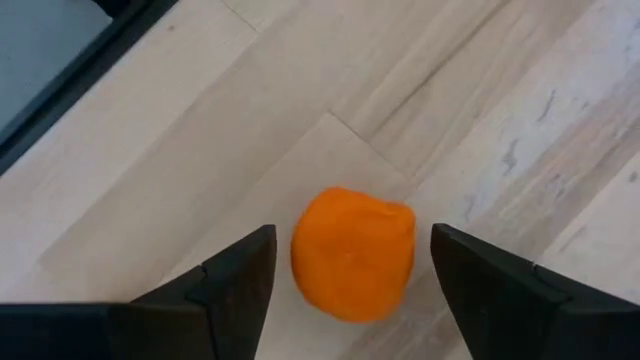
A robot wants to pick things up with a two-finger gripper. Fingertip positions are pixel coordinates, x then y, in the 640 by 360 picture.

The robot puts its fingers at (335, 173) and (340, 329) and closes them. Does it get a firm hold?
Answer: Yes

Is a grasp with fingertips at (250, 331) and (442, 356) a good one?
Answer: No

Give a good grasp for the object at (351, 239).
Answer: [[296, 181], [416, 327]]

